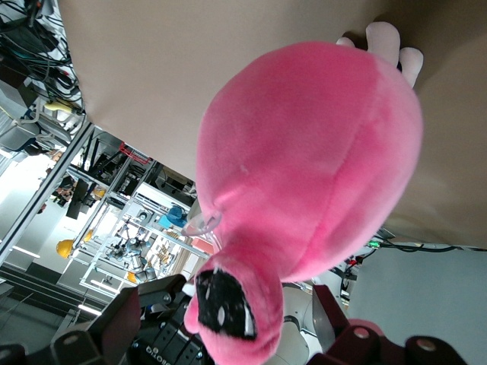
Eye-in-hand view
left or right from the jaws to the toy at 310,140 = Right.
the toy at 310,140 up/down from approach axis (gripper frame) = Up: 3.3 inches.
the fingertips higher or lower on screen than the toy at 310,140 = Lower.
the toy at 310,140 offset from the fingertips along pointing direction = 0.7 inches.
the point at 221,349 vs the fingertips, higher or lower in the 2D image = Lower.
